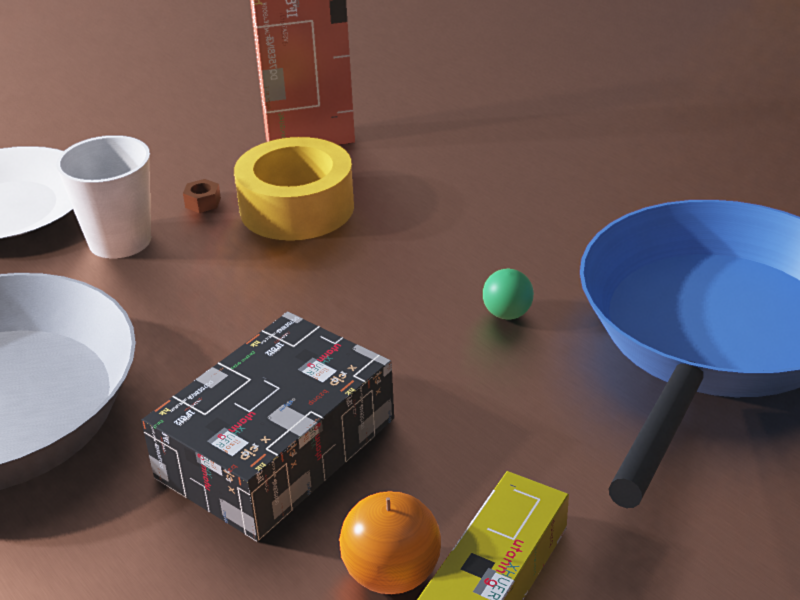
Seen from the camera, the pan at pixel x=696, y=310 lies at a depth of 997 millimetres.
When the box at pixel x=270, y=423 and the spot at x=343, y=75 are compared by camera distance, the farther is the spot at x=343, y=75.
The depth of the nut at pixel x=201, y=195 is 1147 millimetres.
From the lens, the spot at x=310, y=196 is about 1085 millimetres away.
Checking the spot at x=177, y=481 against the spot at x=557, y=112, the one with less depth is the spot at x=177, y=481.
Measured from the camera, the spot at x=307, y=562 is 796 millimetres away.
